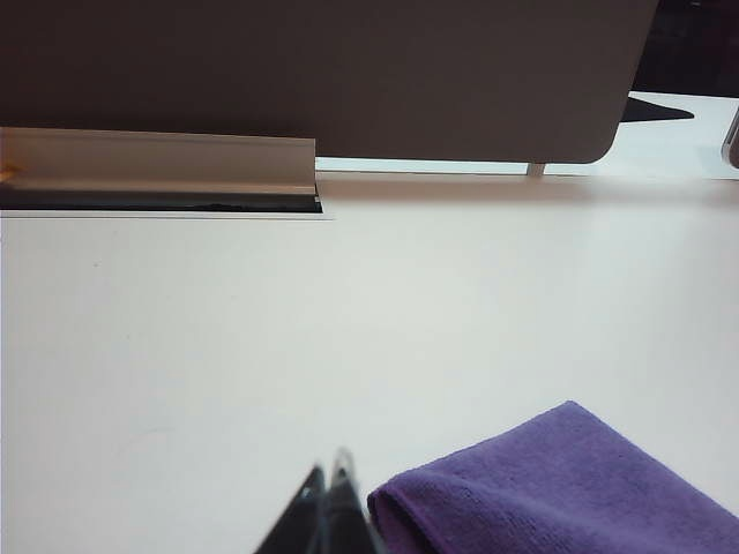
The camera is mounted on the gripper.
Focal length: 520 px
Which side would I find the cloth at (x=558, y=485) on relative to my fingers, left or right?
Right!
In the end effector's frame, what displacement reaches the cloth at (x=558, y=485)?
9.6 centimeters right / 13.4 centimeters down / 11.3 centimeters forward
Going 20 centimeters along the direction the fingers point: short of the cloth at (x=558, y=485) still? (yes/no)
no
